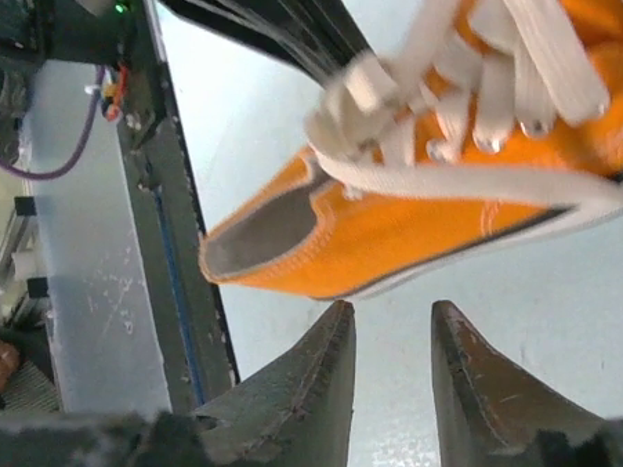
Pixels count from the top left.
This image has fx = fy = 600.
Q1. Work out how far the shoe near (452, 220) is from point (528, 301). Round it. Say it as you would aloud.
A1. Five centimetres.

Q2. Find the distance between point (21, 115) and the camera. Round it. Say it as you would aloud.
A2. Ninety-three centimetres.

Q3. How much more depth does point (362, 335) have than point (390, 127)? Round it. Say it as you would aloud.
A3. Thirteen centimetres.

